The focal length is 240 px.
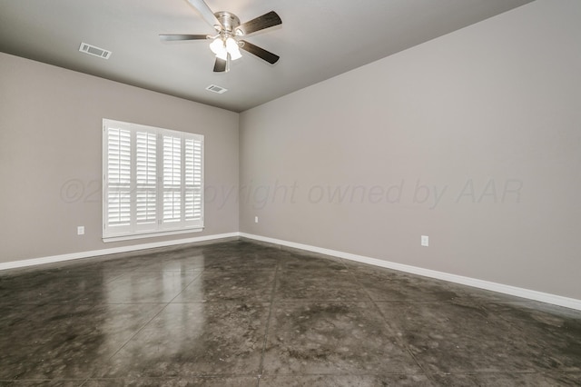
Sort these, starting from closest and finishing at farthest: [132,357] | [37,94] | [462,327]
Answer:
[132,357]
[462,327]
[37,94]

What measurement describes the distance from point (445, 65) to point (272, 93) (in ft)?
9.14

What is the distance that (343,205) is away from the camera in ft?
12.4

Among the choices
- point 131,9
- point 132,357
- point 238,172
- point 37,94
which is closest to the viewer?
point 132,357

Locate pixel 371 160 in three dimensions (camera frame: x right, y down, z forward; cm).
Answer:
(119, -49, 345)

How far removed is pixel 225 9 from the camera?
237 centimetres

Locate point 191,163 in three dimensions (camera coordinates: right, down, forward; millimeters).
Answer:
(-2050, -609, 4852)

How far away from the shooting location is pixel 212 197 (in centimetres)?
522

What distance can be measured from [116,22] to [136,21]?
0.22 m

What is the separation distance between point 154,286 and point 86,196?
230 cm

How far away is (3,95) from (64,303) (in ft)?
10.0

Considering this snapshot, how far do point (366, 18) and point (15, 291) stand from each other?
4.71 meters

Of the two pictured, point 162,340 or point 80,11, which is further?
point 80,11

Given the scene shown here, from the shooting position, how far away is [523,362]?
4.76 feet

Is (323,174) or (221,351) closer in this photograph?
(221,351)

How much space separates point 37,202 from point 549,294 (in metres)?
6.25

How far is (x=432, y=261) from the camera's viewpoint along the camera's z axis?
9.53 ft

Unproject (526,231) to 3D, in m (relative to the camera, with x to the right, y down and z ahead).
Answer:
(2.35, 0.38, 2.34)

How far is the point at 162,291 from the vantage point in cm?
251

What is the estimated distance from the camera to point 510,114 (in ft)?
7.89

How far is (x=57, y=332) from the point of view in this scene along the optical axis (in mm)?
1743

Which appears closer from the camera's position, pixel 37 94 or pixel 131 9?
pixel 131 9

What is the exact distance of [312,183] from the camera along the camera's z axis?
165 inches
